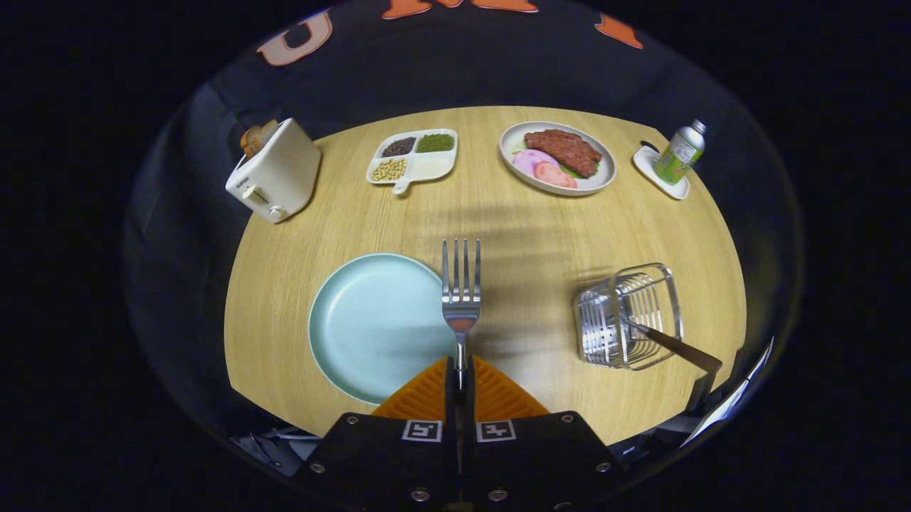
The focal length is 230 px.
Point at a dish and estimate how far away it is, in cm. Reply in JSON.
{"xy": [536, 166], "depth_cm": 32.9}
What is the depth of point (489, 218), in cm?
32.1
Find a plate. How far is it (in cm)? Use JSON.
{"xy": [381, 335], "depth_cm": 26.9}
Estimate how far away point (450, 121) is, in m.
0.445
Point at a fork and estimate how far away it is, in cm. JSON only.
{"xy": [460, 310], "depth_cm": 15.3}
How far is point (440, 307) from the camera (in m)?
0.268
